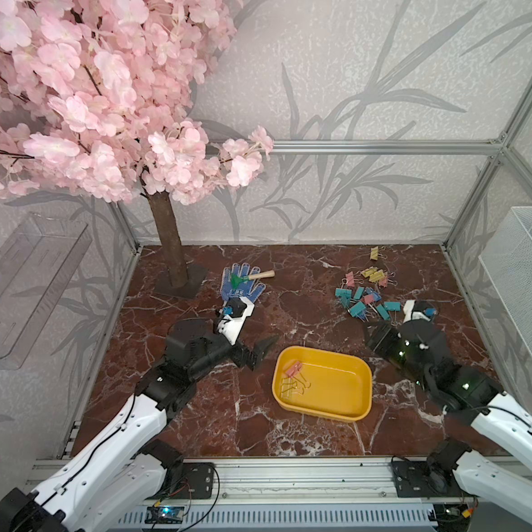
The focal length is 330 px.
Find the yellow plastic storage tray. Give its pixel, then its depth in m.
(343, 383), 0.898 m
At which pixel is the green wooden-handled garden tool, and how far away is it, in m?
(236, 280), 1.116 m
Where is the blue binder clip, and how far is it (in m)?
(369, 291), 1.057 m
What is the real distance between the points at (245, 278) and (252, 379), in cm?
34.2
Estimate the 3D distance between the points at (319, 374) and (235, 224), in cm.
60.8
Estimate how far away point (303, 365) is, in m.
0.923
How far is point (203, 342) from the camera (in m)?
0.581
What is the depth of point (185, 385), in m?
0.577
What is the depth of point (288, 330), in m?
1.004
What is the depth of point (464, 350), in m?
0.961
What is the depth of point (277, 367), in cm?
86.1
